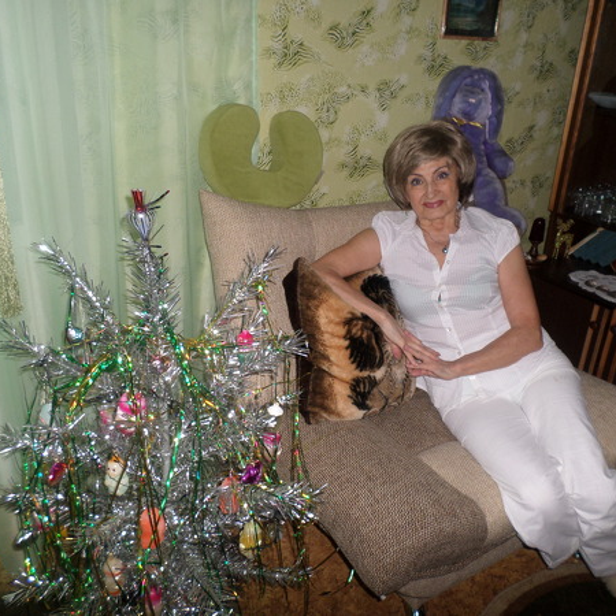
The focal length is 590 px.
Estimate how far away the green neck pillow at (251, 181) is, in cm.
154.9
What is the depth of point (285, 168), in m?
1.501
